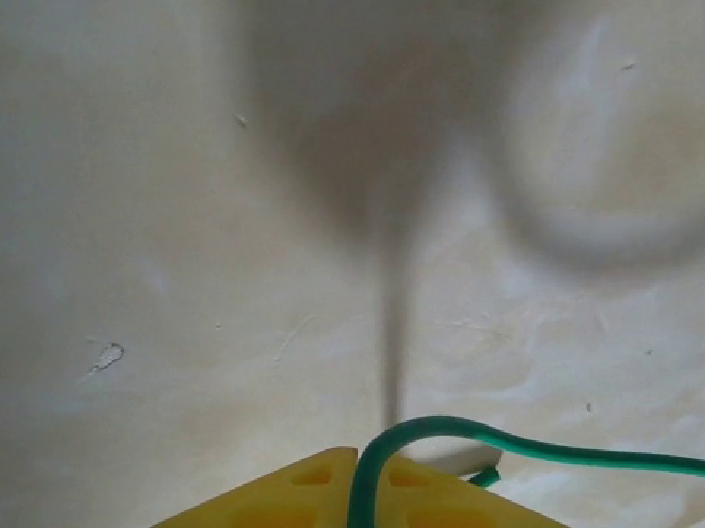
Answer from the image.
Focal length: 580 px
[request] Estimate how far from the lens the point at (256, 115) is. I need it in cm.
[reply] 9.6 cm.
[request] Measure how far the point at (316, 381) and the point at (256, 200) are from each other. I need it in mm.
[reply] 35 mm.
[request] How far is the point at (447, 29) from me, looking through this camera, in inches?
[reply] 3.8 in.
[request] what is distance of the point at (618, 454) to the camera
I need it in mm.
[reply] 120 mm.
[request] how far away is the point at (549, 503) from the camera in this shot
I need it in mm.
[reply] 120 mm.
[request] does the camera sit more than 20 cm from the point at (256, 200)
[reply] Nope.
